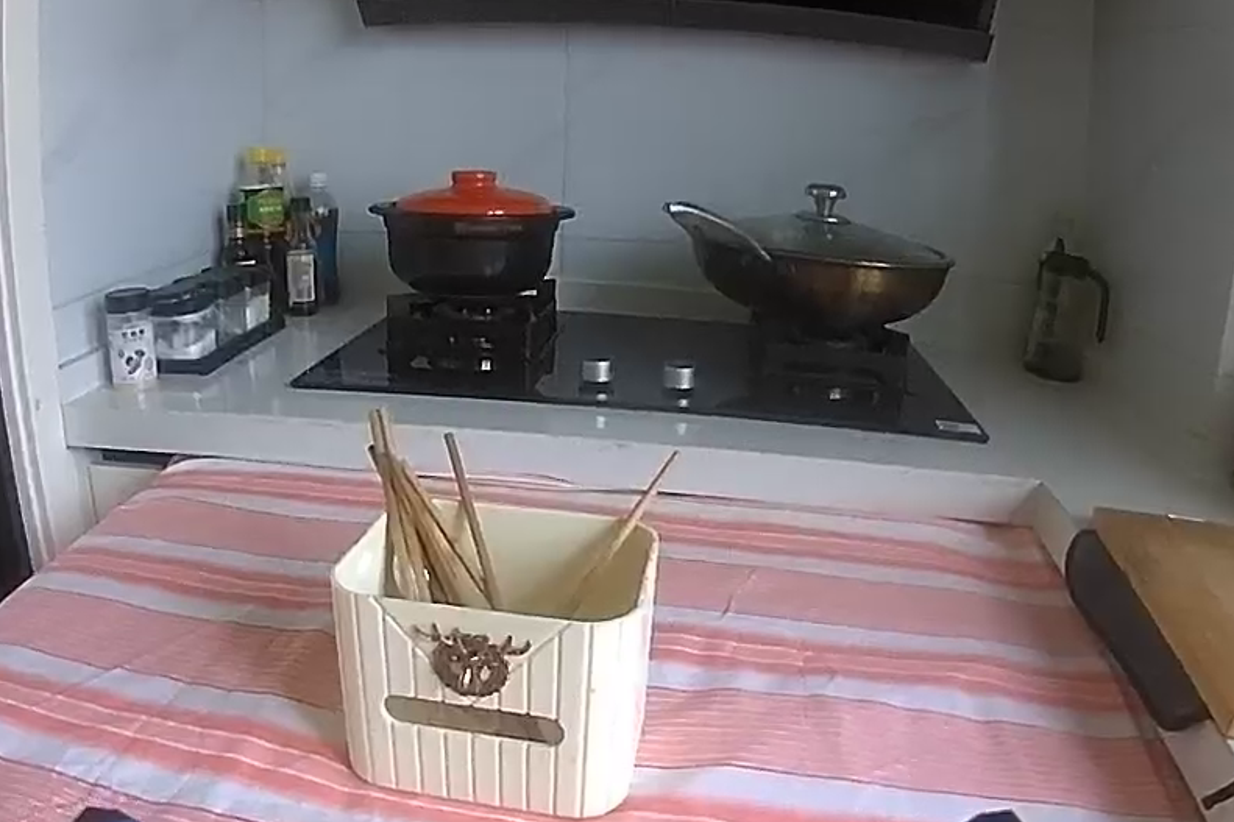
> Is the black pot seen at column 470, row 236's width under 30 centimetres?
yes
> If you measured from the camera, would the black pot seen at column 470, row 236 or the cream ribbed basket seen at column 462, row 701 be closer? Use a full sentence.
Of the black pot seen at column 470, row 236 and the cream ribbed basket seen at column 462, row 701, the camera is closer to the cream ribbed basket.
